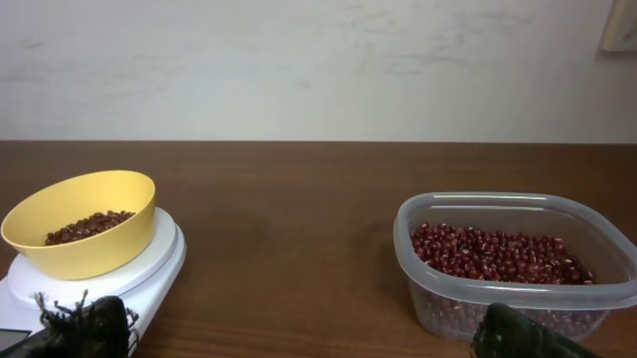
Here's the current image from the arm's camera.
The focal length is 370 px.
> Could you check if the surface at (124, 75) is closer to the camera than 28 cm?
no
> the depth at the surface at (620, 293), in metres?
0.227
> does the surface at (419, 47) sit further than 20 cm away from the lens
yes
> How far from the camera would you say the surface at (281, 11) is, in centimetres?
54.2
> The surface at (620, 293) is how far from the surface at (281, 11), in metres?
0.505
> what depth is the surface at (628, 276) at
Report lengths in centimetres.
24.5
